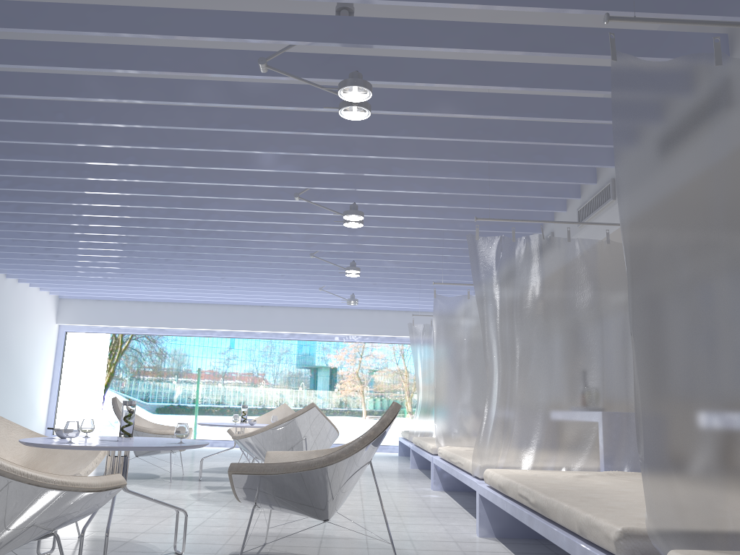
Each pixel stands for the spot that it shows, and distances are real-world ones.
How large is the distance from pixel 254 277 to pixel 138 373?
17.3ft

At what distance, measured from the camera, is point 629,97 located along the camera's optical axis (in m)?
1.99

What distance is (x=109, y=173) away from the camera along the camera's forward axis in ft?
16.9

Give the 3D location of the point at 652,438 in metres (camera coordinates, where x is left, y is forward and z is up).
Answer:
(-0.79, 1.80, -0.45)

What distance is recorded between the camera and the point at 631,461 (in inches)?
156

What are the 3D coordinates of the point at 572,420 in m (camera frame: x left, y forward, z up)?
(-1.27, 4.00, -0.89)

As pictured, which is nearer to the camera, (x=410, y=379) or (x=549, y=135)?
(x=549, y=135)

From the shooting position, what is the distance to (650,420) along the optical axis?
1814 mm

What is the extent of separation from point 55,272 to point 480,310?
23.9 feet

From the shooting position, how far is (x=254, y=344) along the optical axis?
42.6 ft

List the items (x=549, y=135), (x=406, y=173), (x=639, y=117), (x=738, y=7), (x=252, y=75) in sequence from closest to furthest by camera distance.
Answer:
1. (x=639, y=117)
2. (x=738, y=7)
3. (x=252, y=75)
4. (x=549, y=135)
5. (x=406, y=173)

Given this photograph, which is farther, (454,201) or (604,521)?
(454,201)

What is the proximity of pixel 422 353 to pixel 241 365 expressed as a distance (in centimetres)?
558

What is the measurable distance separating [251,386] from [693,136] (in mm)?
11621

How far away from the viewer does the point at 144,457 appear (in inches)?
332

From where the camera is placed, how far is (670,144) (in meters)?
1.96

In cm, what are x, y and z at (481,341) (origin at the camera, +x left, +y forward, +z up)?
(-110, 630, -63)

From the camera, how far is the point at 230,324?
443 inches

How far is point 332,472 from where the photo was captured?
9.15 feet

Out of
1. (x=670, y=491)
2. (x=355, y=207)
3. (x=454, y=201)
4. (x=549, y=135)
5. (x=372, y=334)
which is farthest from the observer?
(x=372, y=334)

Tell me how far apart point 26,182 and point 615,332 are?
485 cm

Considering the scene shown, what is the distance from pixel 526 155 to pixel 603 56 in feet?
4.56

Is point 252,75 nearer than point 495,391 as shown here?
Yes
